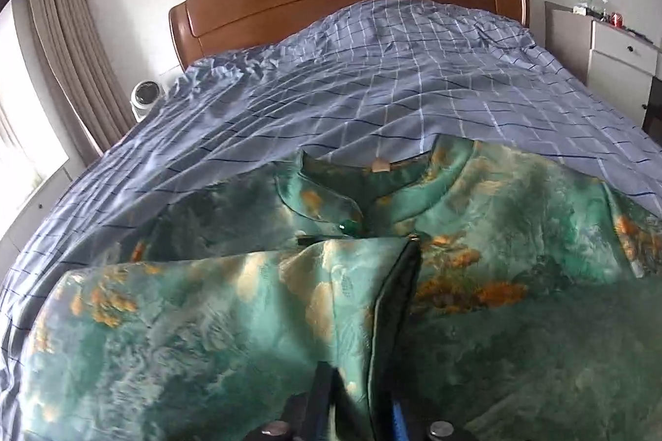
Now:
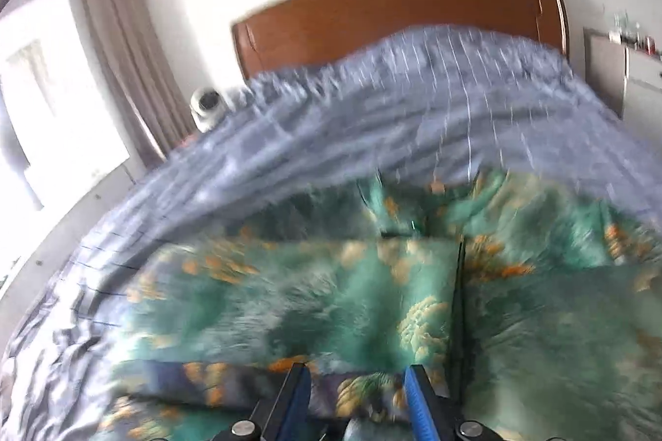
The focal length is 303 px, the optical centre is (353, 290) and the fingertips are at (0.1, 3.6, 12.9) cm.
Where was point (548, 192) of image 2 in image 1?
[530, 170]
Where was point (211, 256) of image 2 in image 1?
[96, 288]
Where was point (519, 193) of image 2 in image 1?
[493, 172]
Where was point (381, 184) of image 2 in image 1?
[301, 170]
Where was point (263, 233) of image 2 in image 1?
[156, 251]
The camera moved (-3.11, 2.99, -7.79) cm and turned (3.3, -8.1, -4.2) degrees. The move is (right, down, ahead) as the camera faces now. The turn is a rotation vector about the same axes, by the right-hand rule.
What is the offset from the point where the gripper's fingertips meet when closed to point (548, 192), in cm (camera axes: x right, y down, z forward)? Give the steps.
Match in image 1: (530, 170)
Lens distortion: too large to triangulate
Depth ≈ 24.5 cm
Right of the camera ≈ 19.5 cm
Down from the camera ≈ -9.9 cm
From the fingertips = (right, down, depth) - fingertips = (19.5, -9.9, 24.5) - (0.1, 3.6, 12.9) = (19.4, -13.5, 11.6) cm
Is that point where the fingertips would close? no
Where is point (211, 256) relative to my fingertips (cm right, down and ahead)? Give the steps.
Match in image 1: (96, 288)
Lens distortion: too large to triangulate
Depth ≈ 28.8 cm
Right of the camera ≈ -14.7 cm
Down from the camera ≈ -3.6 cm
From the fingertips = (right, down, depth) - fingertips = (-14.7, -3.6, 28.8) - (0.1, 3.6, 12.9) = (-14.8, -7.2, 15.9) cm
Is that point where the fingertips would close? no
